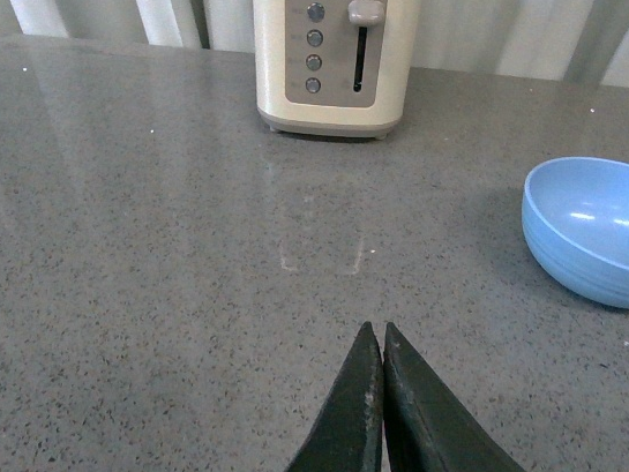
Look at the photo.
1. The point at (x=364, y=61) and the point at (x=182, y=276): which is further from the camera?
the point at (x=364, y=61)
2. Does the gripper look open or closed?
The gripper looks closed, with its dark fingers together.
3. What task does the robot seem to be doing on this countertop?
Possibly reaching toward kitchen items
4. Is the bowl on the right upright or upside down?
The bowl is sitting upright.
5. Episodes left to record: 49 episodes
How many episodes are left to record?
There are 49 episodes left to record.
